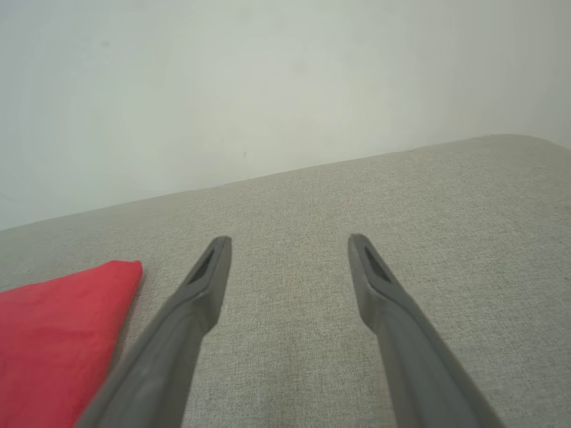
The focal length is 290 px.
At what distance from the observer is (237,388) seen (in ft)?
0.550

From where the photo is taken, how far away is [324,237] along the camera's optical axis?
26.8 cm

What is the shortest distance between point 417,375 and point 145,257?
0.304m

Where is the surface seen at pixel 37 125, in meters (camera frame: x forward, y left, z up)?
(0.618, 0.500, 0.178)

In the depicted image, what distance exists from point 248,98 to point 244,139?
7.8cm

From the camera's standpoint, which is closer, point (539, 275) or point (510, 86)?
point (539, 275)

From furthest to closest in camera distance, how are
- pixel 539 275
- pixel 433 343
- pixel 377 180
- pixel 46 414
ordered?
pixel 377 180, pixel 539 275, pixel 46 414, pixel 433 343

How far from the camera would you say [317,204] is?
32.6 centimetres

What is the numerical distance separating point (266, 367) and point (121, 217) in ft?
1.127

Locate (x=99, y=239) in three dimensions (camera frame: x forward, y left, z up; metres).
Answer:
(0.370, 0.229, -0.031)

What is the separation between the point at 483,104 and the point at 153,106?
624 mm

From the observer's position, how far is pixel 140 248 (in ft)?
1.062

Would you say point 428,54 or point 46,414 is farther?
point 428,54

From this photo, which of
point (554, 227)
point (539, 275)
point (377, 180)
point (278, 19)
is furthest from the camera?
point (278, 19)

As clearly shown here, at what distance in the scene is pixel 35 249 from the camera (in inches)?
15.12

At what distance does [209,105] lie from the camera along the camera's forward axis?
580 millimetres

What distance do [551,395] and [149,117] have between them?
673 mm

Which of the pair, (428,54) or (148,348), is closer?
(148,348)

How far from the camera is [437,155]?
1.265 ft

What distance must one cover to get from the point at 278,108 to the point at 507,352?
525 millimetres

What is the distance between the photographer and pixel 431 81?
531 millimetres

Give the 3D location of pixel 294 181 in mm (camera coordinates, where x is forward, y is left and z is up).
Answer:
(400, -14, 44)

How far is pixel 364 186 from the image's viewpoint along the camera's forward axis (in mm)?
340
